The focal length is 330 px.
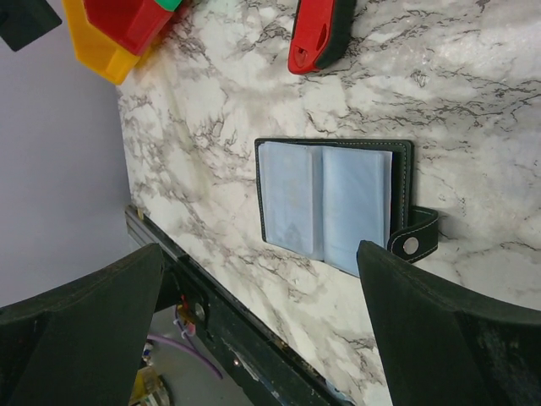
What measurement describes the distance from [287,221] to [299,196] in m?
0.030

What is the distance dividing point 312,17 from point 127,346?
21.0 centimetres

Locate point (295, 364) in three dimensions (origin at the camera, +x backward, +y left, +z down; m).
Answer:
(-0.373, -0.026, 0.181)

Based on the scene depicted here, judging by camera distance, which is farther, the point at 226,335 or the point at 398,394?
the point at 226,335

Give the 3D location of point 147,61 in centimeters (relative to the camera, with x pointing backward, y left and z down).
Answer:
(-48.9, 18.6, -21.3)

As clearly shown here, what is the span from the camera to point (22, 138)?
0.608m

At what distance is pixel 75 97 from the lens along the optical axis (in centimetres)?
63.8

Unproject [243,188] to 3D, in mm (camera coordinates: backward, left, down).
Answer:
(-360, 31, -18)

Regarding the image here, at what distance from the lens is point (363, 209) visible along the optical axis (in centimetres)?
22.4

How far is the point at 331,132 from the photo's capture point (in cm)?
24.8

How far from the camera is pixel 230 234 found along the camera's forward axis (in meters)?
0.407

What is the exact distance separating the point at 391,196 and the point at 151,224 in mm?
559

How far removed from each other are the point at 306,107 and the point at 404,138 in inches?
3.43

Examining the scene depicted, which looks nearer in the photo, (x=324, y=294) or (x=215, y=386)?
(x=324, y=294)

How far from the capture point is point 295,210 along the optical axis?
285 millimetres

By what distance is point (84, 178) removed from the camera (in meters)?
0.699

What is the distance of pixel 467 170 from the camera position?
0.591ft

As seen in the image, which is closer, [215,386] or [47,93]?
[215,386]

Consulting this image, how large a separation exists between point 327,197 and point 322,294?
0.097m

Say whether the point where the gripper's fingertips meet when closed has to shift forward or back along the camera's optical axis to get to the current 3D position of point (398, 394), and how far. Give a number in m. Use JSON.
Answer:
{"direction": "back", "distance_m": 0.049}

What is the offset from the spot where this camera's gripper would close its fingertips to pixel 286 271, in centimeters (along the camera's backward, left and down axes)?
(-18.5, -1.9, 4.8)

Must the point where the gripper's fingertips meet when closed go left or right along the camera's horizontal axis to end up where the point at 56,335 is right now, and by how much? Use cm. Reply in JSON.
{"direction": "left", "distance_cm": 4.3}

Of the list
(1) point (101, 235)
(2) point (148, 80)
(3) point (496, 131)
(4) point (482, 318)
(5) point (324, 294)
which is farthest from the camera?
(1) point (101, 235)

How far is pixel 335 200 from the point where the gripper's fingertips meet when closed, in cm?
11.4

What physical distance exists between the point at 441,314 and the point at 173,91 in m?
0.440

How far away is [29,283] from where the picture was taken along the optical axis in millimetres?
700

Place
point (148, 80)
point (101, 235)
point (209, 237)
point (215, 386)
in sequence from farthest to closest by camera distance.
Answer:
point (101, 235) > point (215, 386) > point (148, 80) > point (209, 237)
